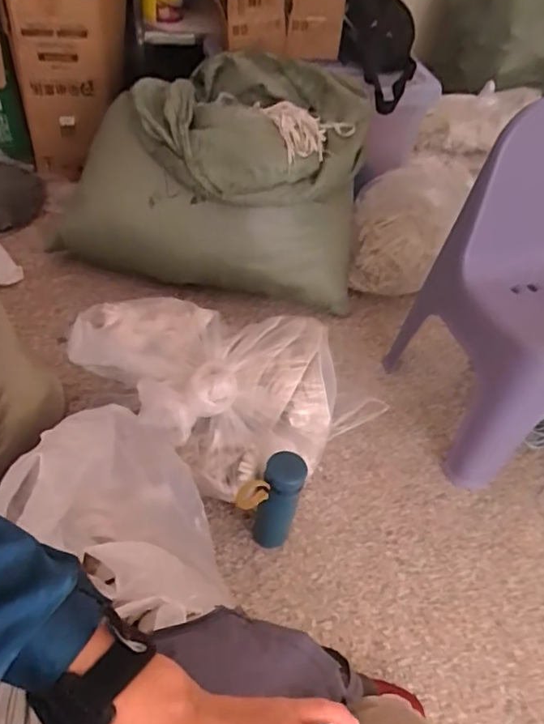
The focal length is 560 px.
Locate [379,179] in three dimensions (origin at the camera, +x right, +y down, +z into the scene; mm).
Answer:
(262, -430, 1462)

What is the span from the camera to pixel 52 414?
0.857m

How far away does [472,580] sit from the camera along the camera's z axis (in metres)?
0.963

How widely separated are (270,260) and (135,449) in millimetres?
617

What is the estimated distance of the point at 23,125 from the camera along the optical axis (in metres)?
1.756

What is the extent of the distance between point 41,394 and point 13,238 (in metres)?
0.835

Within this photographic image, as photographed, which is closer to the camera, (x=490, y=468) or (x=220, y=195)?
(x=490, y=468)

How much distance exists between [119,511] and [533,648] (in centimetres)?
71.6

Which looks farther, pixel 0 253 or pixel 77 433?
pixel 0 253

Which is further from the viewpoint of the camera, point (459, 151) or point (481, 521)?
point (459, 151)

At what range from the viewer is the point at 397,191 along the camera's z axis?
142.3 cm

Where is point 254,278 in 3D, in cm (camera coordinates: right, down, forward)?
(-4.3, -18.4, 137.9)

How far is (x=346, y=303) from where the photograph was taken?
143.9 centimetres

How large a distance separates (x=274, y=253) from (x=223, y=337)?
38.1 centimetres

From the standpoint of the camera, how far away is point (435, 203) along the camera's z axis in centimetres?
142.9

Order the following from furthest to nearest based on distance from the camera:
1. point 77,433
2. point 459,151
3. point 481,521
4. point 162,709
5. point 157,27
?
point 459,151, point 157,27, point 481,521, point 77,433, point 162,709

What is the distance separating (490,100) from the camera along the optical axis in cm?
164.5

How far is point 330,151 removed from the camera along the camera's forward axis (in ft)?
4.226

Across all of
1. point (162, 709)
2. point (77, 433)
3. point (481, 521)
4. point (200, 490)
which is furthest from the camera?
point (481, 521)

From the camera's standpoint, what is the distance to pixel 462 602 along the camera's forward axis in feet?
3.055

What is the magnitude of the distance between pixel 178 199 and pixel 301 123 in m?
0.303

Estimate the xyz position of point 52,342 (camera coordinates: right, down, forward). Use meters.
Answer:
(-0.496, -0.033, 1.278)

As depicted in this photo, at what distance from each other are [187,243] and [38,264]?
0.429 m
